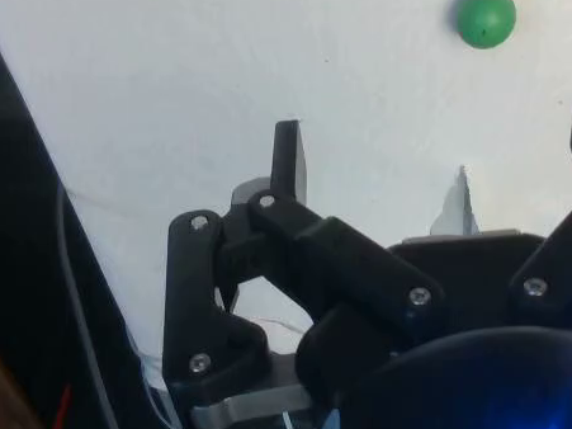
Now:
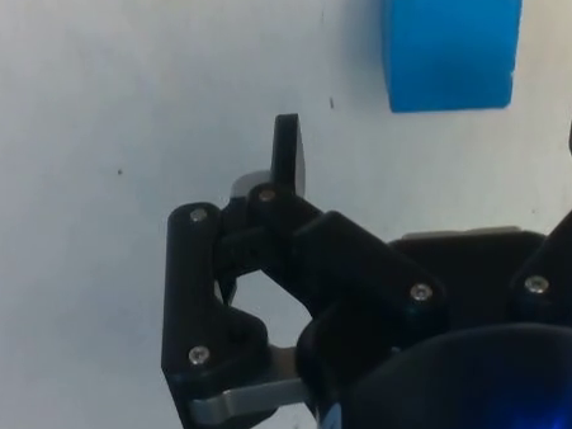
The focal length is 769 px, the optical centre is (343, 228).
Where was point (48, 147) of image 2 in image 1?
out of view
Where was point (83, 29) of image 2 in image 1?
out of view
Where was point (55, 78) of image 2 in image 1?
out of view
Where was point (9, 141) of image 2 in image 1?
out of view
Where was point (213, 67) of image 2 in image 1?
out of view
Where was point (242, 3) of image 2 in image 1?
out of view
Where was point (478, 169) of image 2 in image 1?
out of view
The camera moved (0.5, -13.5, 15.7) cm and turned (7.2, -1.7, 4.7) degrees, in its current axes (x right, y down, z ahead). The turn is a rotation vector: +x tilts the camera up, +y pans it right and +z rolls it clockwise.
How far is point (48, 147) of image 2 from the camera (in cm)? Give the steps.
Same point in image 1: out of view, so can't triangulate
Estimated depth ~ 37.9 cm
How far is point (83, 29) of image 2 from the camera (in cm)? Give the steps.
Same point in image 1: out of view, so can't triangulate
Estimated depth ~ 34.1 cm
